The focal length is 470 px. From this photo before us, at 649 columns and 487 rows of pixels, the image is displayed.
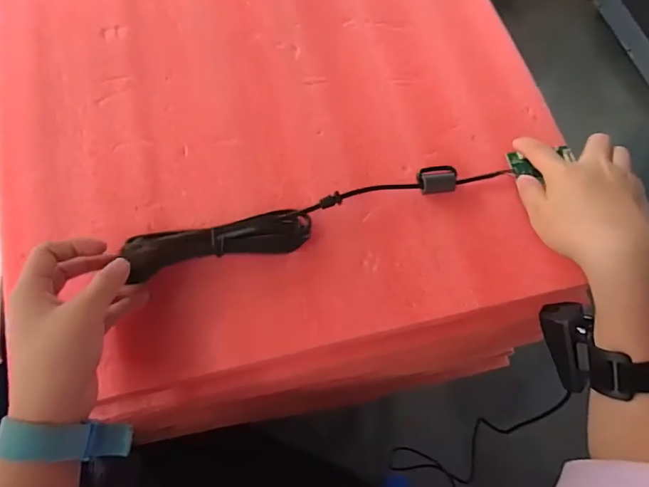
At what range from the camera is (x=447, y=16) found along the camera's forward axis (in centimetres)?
48.9

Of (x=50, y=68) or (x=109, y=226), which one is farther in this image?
(x=50, y=68)

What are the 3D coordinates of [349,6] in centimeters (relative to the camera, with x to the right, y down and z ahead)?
(2.6, -24.6, 48.9)

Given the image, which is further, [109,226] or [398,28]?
[398,28]

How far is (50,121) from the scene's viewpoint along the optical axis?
0.414m

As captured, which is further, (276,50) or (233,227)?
(276,50)

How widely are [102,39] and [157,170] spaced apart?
0.507 feet

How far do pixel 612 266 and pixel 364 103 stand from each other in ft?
0.818

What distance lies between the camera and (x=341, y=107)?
44.2 centimetres

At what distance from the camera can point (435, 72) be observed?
45.9 cm

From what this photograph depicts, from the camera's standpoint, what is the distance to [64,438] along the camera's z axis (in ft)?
0.929

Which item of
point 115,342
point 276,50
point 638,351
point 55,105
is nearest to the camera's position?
point 638,351

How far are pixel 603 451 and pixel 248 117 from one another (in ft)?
1.299

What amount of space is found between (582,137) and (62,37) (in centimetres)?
150.2

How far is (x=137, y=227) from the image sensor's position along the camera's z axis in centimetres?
38.9

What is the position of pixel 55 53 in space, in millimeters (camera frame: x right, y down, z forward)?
(-250, -177, 437)

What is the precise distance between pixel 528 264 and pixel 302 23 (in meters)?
0.321

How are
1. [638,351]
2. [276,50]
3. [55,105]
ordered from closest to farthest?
[638,351] < [55,105] < [276,50]

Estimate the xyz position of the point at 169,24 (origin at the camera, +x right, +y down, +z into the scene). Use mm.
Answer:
(-152, -215, 462)

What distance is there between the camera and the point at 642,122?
1315 mm

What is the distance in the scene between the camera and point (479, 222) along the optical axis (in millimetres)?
405

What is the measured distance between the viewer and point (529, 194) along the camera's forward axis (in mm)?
380

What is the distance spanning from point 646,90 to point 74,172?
4.796 feet
